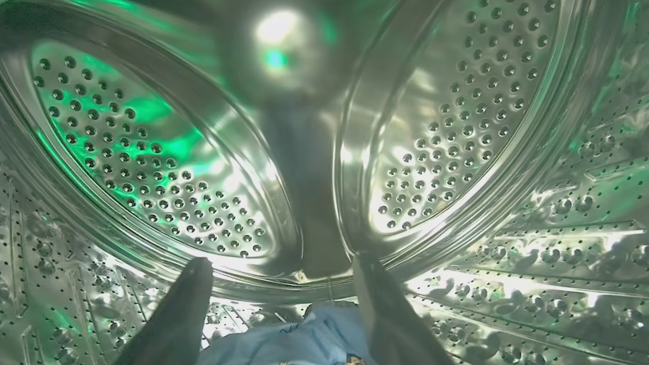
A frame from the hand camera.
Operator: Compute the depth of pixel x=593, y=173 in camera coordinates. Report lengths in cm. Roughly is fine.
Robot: 26
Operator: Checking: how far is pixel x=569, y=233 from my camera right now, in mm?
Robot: 264
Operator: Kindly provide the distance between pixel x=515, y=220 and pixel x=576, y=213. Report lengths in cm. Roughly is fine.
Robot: 4
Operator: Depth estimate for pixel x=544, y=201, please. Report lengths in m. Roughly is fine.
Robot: 0.29
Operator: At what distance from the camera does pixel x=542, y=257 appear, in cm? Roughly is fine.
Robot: 27
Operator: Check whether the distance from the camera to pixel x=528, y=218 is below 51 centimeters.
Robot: Yes
